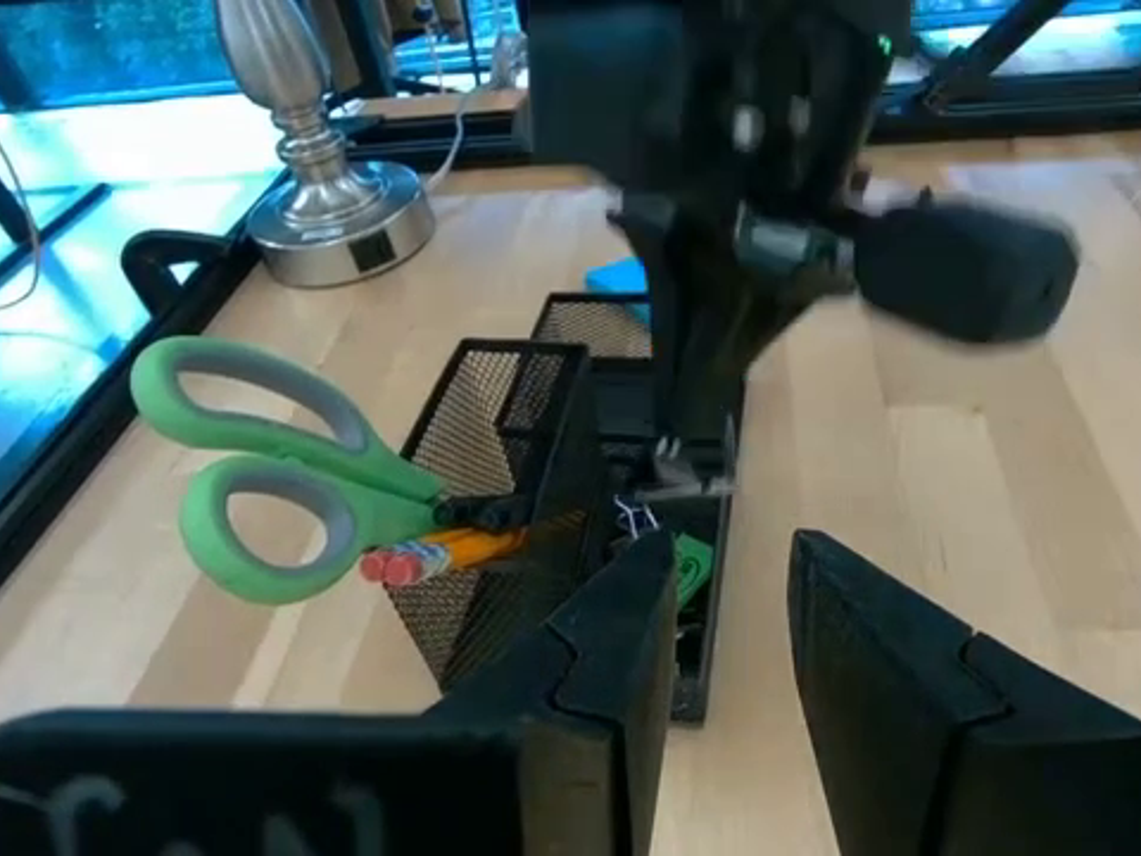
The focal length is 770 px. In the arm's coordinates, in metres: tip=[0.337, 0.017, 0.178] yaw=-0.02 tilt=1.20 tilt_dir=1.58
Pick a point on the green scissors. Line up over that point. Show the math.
Green scissors: at (367, 491)
Where the gripper would land: below the picture
Error right in the picture ≈ -0.100 m
Error up in the picture ≈ 0.089 m
Picture right, in the arm's axes = (cos(yaw), sin(yaw)) = (cos(-0.02), sin(-0.02)) = (1.000, -0.020)
Picture up, in the arm's axes = (-sin(yaw), cos(yaw)) = (0.020, 1.000)
Move = error right × picture right + error up × picture up = -0.100 × (1.000, -0.020) + 0.089 × (0.020, 1.000) = (-0.098, 0.091) m
Goal = tip + move = (0.337, 0.017) + (-0.098, 0.091) = (0.239, 0.108) m
Length of the move = √((-0.098)² + 0.091²) = 0.134 m
Lined up to begin with (within 0.02 m)? 0.134 ≥ 0.02, so no
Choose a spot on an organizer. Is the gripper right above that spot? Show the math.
Organizer: at (505, 431)
Where the gripper would land: below the picture
Error right in the picture ≈ -0.082 m
Error up in the picture ≈ 0.173 m
Picture right, in the arm's axes = (cos(yaw), sin(yaw)) = (cos(-0.02), sin(-0.02)) = (1.000, -0.020)
Picture up, in the arm's axes = (-sin(yaw), cos(yaw)) = (0.020, 1.000)
Move = error right × picture right + error up × picture up = -0.082 × (1.000, -0.020) + 0.173 × (0.020, 1.000) = (-0.079, 0.175) m
Goal = tip + move = (0.337, 0.017) + (-0.079, 0.175) = (0.258, 0.192) m
Length of the move = √((-0.079)² + 0.175²) = 0.192 m
Lined up (within 0.02 m)? 0.192 ≥ 0.02, so no
